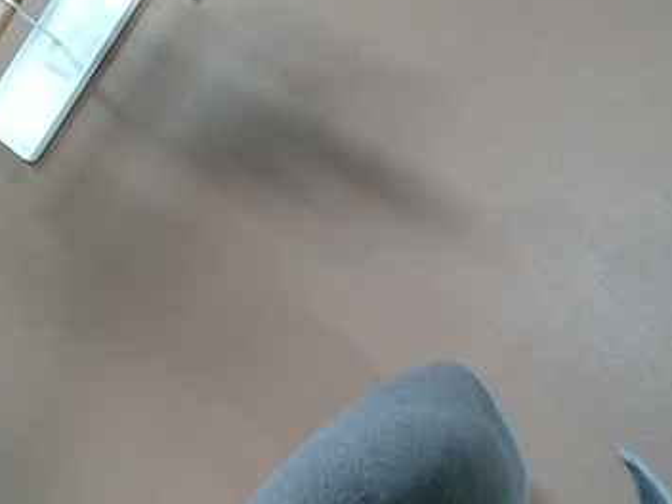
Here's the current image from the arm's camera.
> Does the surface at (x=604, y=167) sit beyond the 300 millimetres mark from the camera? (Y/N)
Y
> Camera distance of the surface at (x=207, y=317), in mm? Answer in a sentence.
The z-distance from the camera to the surface at (x=207, y=317) is 616 millimetres.
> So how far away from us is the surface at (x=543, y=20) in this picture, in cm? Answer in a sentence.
The estimated depth of the surface at (x=543, y=20) from the camera is 57.7 centimetres.
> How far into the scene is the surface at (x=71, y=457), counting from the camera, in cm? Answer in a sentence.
From where the picture was taken, the surface at (x=71, y=457) is about 62.9 centimetres away.
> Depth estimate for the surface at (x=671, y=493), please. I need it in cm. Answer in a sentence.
From the viewpoint of this photo, the surface at (x=671, y=493) is 45.4 centimetres away.
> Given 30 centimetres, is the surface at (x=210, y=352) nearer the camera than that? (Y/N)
N
